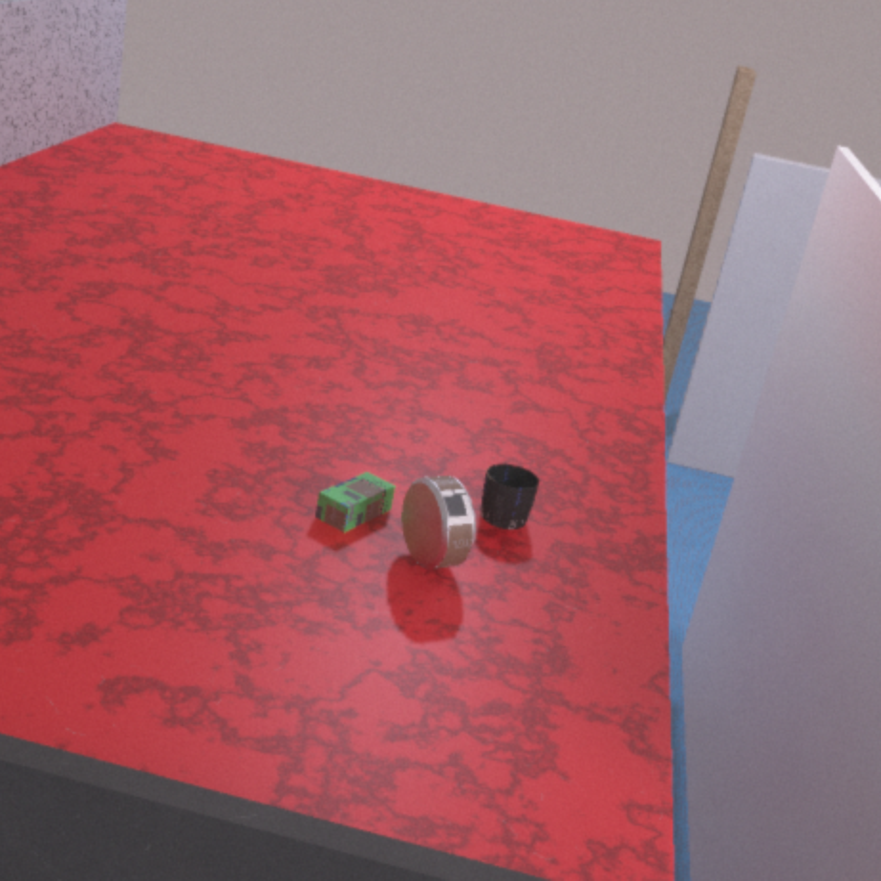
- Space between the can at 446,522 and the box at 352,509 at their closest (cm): 4.2
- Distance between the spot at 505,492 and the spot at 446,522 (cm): 14.3
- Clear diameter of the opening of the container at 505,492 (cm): 5.3
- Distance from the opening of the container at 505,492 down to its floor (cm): 4.4
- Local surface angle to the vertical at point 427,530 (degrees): 0
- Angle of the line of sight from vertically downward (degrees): 66
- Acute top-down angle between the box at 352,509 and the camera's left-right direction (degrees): 55
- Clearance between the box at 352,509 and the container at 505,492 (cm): 9.2
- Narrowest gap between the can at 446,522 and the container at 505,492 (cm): 8.0
